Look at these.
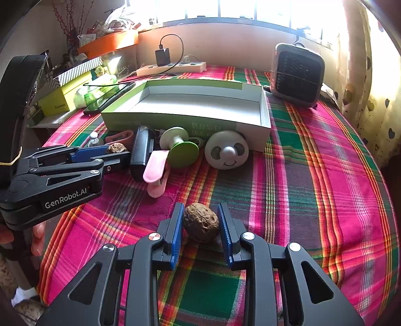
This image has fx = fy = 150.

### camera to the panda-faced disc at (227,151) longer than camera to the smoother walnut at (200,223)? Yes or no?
yes

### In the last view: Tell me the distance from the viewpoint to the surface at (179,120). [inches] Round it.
The camera is 7 inches from the surface at (179,120).

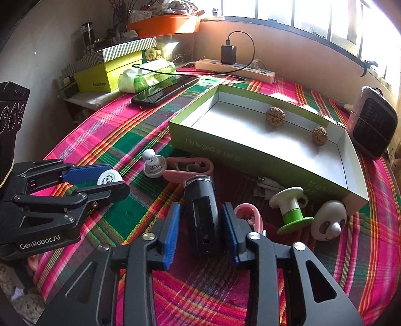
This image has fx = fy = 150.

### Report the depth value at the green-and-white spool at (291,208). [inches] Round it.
I'd estimate 4 inches.

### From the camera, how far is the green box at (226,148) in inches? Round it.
Roughly 6 inches.

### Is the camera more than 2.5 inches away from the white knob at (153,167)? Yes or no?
yes

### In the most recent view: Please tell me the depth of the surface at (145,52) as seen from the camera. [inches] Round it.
It's roughly 18 inches from the lens.

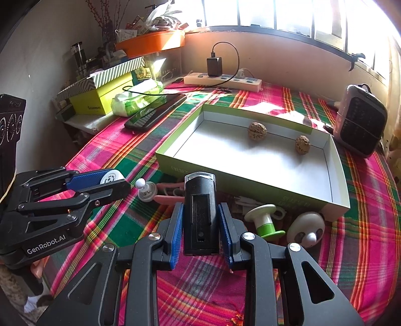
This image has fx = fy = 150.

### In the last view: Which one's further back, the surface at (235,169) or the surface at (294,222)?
It's the surface at (235,169).

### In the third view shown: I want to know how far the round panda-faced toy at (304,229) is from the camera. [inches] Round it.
It's about 4 inches away.

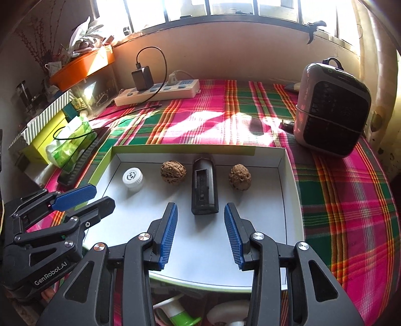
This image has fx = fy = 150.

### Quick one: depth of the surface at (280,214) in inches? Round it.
Roughly 6 inches from the viewpoint.

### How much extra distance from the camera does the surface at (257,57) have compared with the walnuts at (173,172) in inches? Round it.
Around 7 inches deeper.

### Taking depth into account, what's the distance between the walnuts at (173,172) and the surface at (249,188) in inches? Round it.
Close to 4 inches.

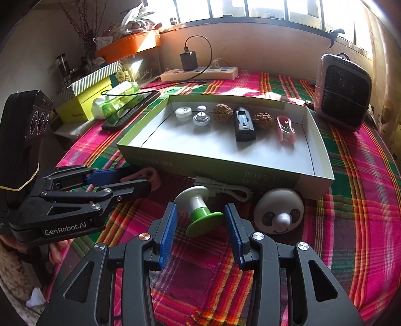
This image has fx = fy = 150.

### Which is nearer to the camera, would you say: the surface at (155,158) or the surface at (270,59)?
I'd say the surface at (155,158).

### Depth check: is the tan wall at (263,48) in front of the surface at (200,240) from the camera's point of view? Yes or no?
no

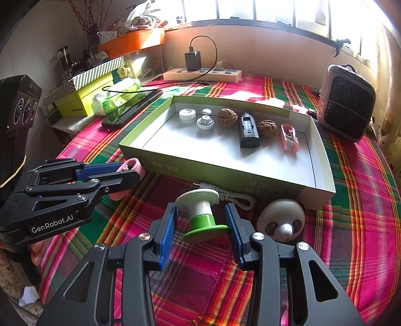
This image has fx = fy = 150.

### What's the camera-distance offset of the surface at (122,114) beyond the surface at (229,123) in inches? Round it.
By about 3 inches.

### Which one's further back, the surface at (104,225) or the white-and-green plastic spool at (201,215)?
The surface at (104,225) is further away.

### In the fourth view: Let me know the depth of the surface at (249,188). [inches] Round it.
About 7 inches.

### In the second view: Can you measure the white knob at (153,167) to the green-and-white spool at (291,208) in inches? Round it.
Around 5 inches.

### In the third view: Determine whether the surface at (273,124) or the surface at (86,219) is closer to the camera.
Going with the surface at (86,219).

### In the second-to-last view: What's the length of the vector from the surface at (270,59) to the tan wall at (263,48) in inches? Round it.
~2 inches

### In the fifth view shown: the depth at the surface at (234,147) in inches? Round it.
I'd estimate 8 inches.

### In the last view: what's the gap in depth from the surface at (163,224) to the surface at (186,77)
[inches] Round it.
Close to 13 inches.

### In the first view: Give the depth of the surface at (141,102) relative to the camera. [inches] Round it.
The surface at (141,102) sits about 11 inches away.

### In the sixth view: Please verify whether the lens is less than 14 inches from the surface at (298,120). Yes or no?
yes

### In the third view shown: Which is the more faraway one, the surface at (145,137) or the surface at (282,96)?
The surface at (282,96) is the more distant one.

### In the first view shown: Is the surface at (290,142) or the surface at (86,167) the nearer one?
I'd say the surface at (86,167).

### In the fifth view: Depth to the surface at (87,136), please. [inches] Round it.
Maybe 12 inches.

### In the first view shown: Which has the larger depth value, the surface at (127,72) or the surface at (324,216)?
Looks like the surface at (127,72).

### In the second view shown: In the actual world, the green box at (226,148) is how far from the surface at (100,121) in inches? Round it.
Close to 10 inches.

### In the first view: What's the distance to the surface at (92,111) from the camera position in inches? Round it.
The depth is 11 inches.

